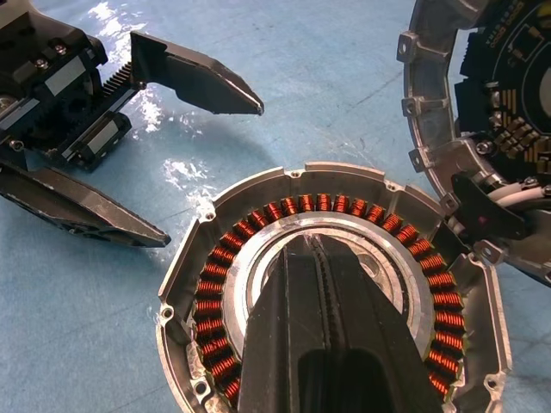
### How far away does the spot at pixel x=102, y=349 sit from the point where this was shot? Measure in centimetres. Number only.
12

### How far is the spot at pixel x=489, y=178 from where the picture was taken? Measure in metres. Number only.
0.09

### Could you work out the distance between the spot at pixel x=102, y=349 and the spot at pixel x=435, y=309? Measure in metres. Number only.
0.11

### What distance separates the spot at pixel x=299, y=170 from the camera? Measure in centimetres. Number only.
13

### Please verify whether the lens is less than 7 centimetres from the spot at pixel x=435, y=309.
No.

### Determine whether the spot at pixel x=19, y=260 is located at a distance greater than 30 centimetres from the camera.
No.

